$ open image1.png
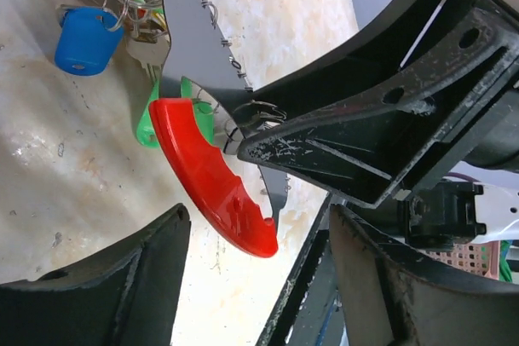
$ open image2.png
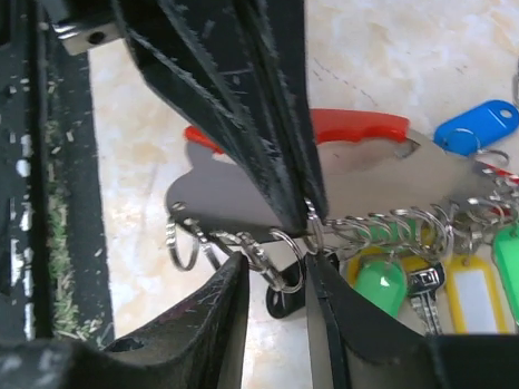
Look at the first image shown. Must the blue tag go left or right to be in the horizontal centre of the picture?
right

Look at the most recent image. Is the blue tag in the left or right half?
right

